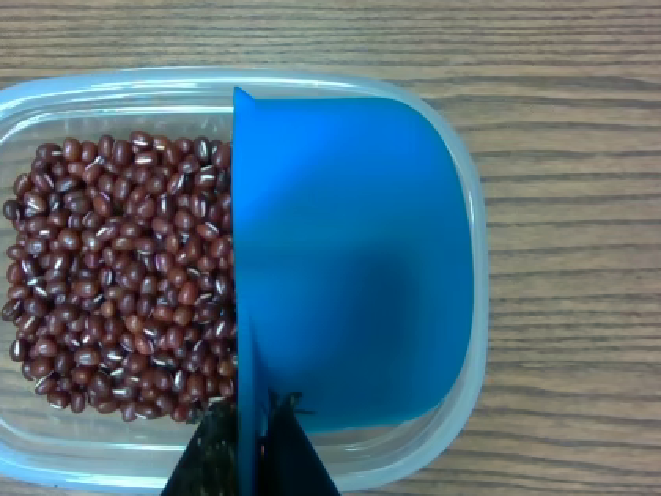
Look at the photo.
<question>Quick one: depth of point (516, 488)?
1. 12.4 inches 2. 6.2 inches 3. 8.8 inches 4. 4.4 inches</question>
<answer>3. 8.8 inches</answer>
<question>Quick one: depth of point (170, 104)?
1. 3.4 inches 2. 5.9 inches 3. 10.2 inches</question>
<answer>2. 5.9 inches</answer>
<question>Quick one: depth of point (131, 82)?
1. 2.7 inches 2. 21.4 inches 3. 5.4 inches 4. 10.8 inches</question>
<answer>3. 5.4 inches</answer>
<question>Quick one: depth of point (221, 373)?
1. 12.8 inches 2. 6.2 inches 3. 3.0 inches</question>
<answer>2. 6.2 inches</answer>
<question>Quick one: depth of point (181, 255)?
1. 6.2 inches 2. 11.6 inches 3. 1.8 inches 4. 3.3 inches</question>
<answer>1. 6.2 inches</answer>
